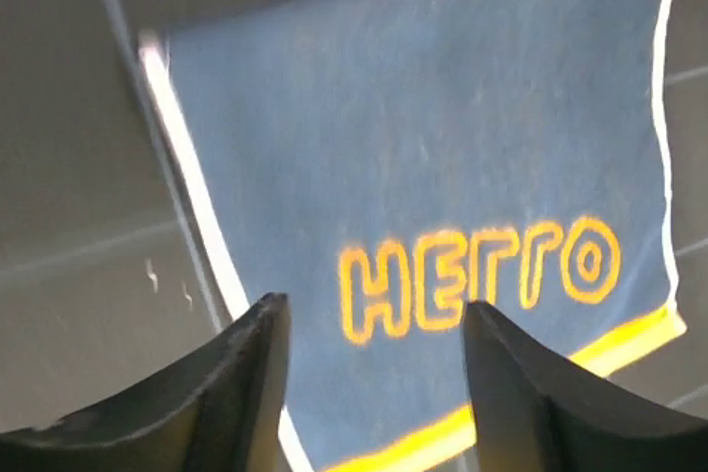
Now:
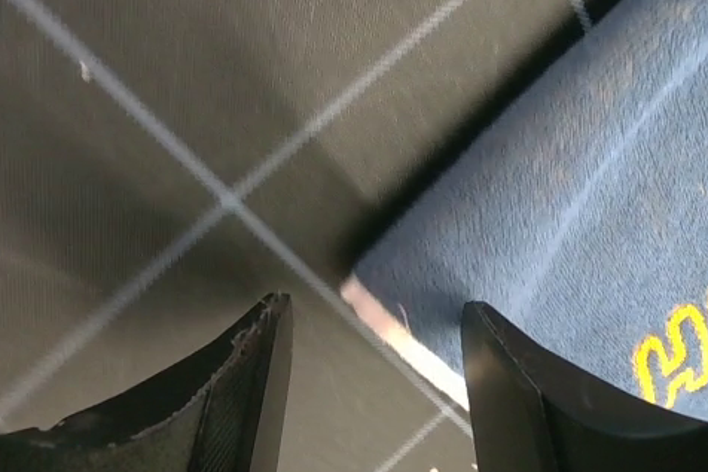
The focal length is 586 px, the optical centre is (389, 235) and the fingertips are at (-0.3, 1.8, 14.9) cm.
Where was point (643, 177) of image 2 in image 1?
[378, 108]
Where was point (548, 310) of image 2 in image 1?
[283, 168]
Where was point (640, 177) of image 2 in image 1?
[376, 107]
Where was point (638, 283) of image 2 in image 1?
[360, 194]
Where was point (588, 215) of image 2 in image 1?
[333, 108]
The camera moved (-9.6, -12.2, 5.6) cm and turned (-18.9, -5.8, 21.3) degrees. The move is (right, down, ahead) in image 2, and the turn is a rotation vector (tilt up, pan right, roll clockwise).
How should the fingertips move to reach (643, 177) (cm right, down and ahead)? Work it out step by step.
In image 1: (378, 108)
Lens distortion: small
With the camera's turn undone = (378, 108) rotated by (18.9, 5.8, -21.3) degrees = (348, -110)
Disparity in x = 348 - 643 = -295 px
Pixels from centre = 348 - 389 = -41 px
Depth = (focal length * move right - pixels from centre * move ahead) / disparity = (586 * (-9.6) - (-41) * 5.6) / (-295) = (-5625.6 - (-229.6)) / (-295) = -5396 / (-295) = 18.3 cm
Right of the camera = (x - centre x) * depth / focal length = (643 - 389) * 18.3 / 586 = 7.9 cm
Down from the camera = (y - centre y) * depth / focal length = (177 - 235) * 18.3 / 586 = -1.8 cm
Offset = (right, down, depth) - fingertips = (7.9, -1.8, 18.3) - (-0.3, 1.8, 14.9) = (8.2, -3.6, 3.4) cm
Between the fingers? no
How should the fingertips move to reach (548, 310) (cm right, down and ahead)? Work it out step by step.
In image 1: (283, 168)
Lens distortion: small
With the camera's turn undone = (283, 168) rotated by (18.9, 5.8, -21.3) degrees = (280, 1)
Disparity in y = 1 - 310 = -309 px
Pixels from centre = 1 - 235 = -234 px
Depth = (focal length * move down - pixels from centre * move ahead) / disparity = (586 * (-12.2) - (-234) * 5.6) / (-309) = (-7149.2 - (-1310.4)) / (-309) = -5838.8 / (-309) = 18.9 cm
Right of the camera = (x - centre x) * depth / focal length = (548 - 389) * 18.9 / 586 = 5.1 cm
Down from the camera = (y - centre y) * depth / focal length = (310 - 235) * 18.9 / 586 = 2.4 cm
Offset = (right, down, depth) - fingertips = (5.1, 2.4, 18.9) - (-0.3, 1.8, 14.9) = (5.4, 0.6, 4.0) cm
Between the fingers? no
